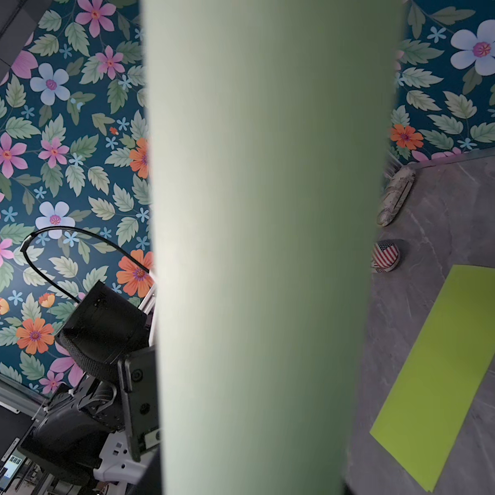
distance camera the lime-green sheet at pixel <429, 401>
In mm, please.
398 mm
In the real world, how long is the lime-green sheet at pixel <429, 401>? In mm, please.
301 mm
